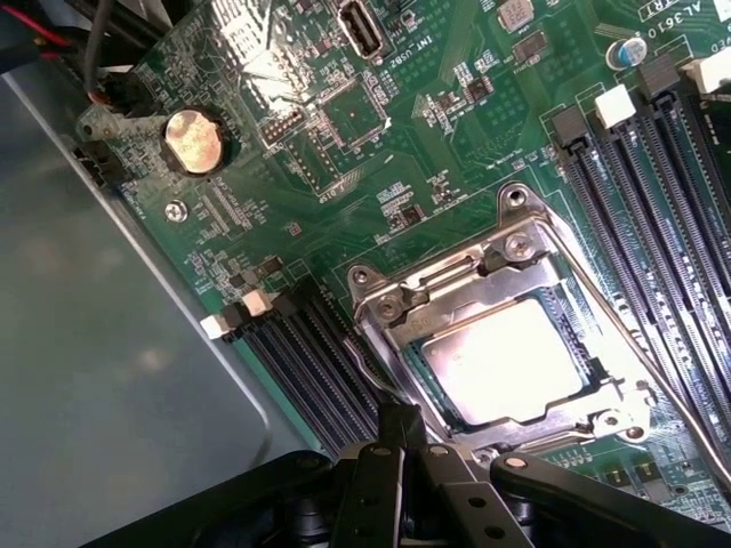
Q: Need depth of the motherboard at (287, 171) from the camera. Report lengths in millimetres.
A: 146
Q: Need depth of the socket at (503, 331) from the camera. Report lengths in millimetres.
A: 143
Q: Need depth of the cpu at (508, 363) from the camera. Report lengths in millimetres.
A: 148
